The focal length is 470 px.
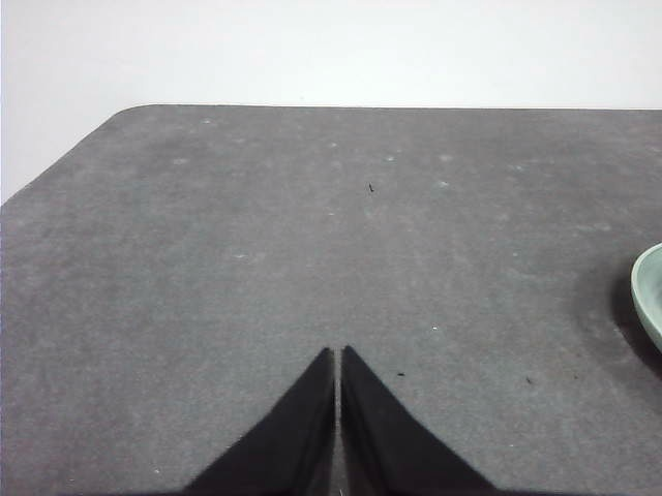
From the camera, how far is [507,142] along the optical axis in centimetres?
59.1

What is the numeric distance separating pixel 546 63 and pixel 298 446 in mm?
729

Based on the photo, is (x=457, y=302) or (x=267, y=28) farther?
(x=267, y=28)

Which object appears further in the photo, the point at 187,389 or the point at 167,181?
the point at 167,181

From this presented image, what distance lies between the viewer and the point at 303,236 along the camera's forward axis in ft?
1.293

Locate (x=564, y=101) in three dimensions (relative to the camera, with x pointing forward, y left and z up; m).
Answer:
(0.701, -0.335, 0.219)

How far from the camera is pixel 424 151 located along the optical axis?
1.833 feet

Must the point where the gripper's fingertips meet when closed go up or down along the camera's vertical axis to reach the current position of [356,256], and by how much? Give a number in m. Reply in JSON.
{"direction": "up", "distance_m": 0.023}

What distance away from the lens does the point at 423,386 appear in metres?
0.263

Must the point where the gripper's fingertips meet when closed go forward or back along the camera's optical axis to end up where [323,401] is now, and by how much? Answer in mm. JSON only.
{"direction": "back", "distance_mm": 30}

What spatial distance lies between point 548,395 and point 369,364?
9.9 centimetres

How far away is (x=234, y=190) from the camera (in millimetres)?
463

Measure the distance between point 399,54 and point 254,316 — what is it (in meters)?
0.493

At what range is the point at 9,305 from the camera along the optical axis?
0.312m

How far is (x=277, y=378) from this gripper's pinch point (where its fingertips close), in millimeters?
153

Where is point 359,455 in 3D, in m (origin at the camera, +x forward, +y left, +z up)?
(0.087, -0.004, -0.038)

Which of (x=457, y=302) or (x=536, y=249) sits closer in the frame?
(x=457, y=302)

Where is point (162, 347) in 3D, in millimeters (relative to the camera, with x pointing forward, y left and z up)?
(283, 106, -60)

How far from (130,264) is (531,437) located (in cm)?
29.1

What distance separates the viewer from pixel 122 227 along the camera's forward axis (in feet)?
1.309

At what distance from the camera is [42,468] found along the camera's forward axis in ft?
0.713

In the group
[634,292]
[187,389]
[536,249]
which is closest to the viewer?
[187,389]

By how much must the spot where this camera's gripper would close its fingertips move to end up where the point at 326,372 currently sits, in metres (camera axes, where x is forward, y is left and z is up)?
(-0.018, 0.004, 0.002)

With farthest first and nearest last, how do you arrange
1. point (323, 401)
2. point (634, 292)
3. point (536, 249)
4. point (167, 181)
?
point (167, 181)
point (536, 249)
point (634, 292)
point (323, 401)

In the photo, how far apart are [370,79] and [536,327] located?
47.9cm

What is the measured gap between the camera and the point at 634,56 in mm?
669
